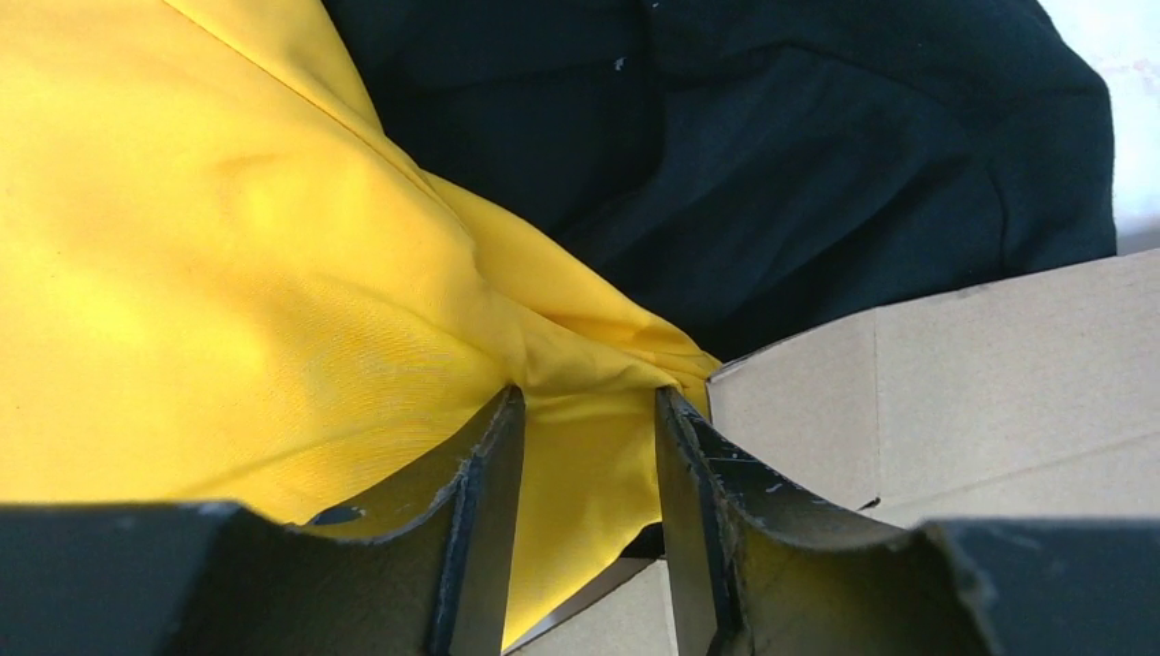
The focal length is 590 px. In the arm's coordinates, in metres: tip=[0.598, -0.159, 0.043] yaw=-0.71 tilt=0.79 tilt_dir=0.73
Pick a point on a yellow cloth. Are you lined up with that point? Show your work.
Yellow cloth: at (275, 304)
Going straight down, the gripper lands at: (589, 404)
Error right in the image ≈ -0.068 m
Error up in the image ≈ 0.026 m
Image right, in the arm's axes = (cos(yaw), sin(yaw)) = (cos(-0.71), sin(-0.71)) = (0.758, -0.652)
Image up, in the arm's axes = (-sin(yaw), cos(yaw)) = (0.652, 0.758)
Move = error right × image right + error up × image up = -0.068 × (0.758, -0.652) + 0.026 × (0.652, 0.758) = (-0.035, 0.064) m
Target = tip + move = (0.598, -0.159) + (-0.035, 0.064) = (0.563, -0.095) m
Length of the move = √((-0.035)² + 0.064²) = 0.073 m
Lined up (within 0.02 m)? 0.073 ≥ 0.02, so no
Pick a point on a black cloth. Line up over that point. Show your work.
Black cloth: at (799, 163)
Going straight down, the gripper lands at: (589, 404)
Error right in the image ≈ 0.052 m
Error up in the image ≈ 0.061 m
Image right, in the arm's axes = (cos(yaw), sin(yaw)) = (cos(-0.71), sin(-0.71)) = (0.758, -0.652)
Image up, in the arm's axes = (-sin(yaw), cos(yaw)) = (0.652, 0.758)
Move = error right × image right + error up × image up = 0.052 × (0.758, -0.652) + 0.061 × (0.652, 0.758) = (0.079, 0.012) m
Target = tip + move = (0.598, -0.159) + (0.079, 0.012) = (0.677, -0.147) m
Length of the move = √(0.079² + 0.012²) = 0.080 m
Lined up before moving (within 0.02 m)? 0.080 ≥ 0.02, so no
